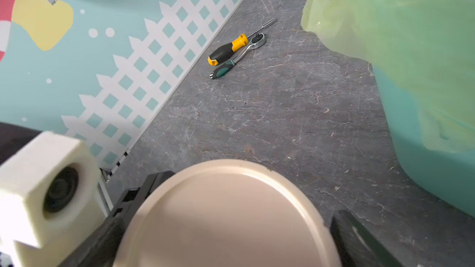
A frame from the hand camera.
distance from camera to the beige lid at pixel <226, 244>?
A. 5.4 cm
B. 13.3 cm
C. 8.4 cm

C.

